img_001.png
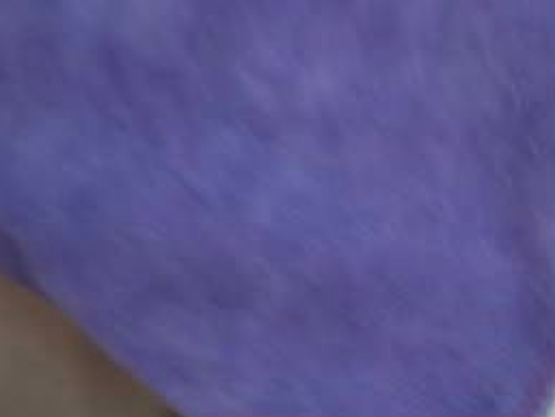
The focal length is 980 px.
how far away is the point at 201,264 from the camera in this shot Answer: 24.2 cm.
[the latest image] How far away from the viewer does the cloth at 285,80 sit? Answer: 23.9 cm.
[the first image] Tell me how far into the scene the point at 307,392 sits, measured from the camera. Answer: 22.5 cm.
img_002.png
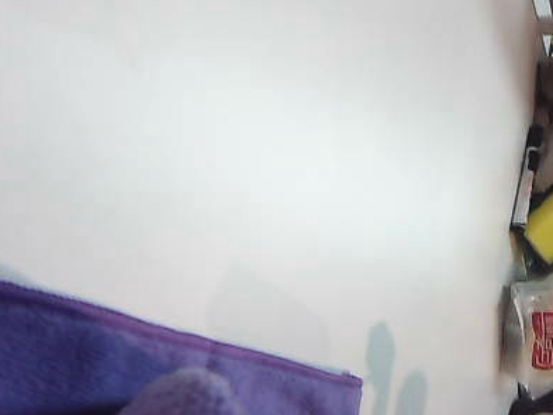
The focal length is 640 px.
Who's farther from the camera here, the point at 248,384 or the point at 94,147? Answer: The point at 248,384.
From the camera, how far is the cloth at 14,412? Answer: 17.2 cm.
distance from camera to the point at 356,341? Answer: 36.6 cm.
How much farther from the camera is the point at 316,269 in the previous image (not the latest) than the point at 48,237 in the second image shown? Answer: 4.8 cm.
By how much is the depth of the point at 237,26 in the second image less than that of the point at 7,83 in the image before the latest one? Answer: 4.6 cm.
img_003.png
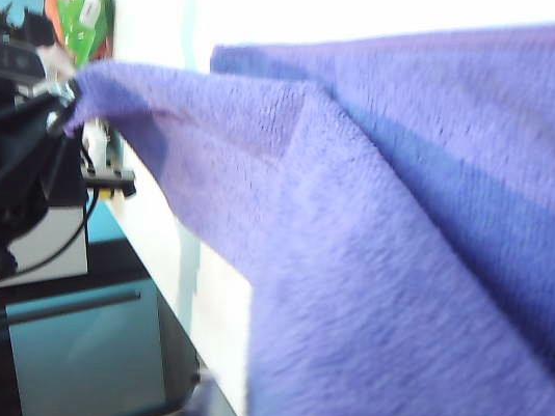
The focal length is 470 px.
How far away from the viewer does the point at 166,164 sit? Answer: 28.9 cm.
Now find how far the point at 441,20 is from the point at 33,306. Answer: 345.5 cm.
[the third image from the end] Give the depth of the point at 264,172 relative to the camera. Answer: 23.8 cm.
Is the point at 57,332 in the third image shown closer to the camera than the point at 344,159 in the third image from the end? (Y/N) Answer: N.
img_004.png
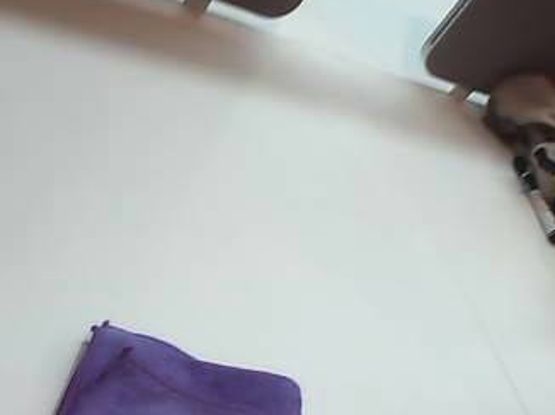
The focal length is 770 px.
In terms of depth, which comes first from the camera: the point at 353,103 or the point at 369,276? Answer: The point at 369,276.
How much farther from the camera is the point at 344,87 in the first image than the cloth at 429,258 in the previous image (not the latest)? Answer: 10.0 cm.
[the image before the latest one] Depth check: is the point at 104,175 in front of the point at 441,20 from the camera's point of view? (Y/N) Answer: N.
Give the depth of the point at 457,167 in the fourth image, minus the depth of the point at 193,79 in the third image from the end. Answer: 66.4 cm.
